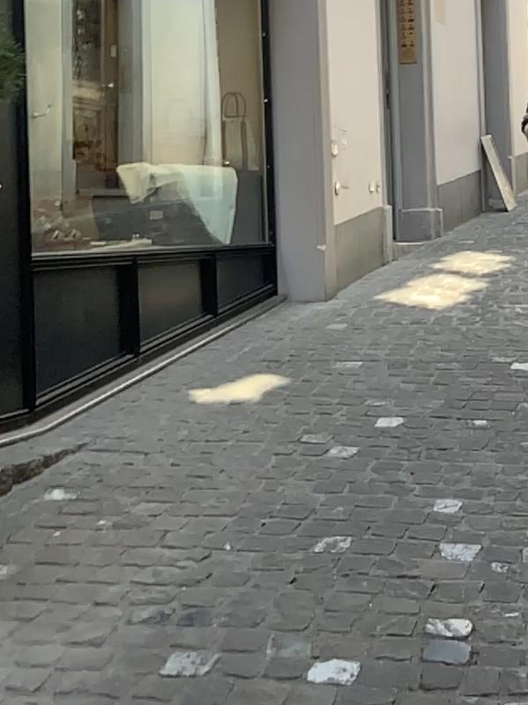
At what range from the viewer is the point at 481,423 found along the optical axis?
4.46 meters

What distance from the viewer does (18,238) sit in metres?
4.58

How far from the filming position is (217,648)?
9.87 feet

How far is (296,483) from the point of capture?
3.99 metres

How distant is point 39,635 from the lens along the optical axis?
3.14m

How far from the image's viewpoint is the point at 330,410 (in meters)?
4.71

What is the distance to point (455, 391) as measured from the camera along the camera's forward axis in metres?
4.87

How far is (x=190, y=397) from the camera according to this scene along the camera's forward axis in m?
4.97

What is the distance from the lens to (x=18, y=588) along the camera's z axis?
3.40m
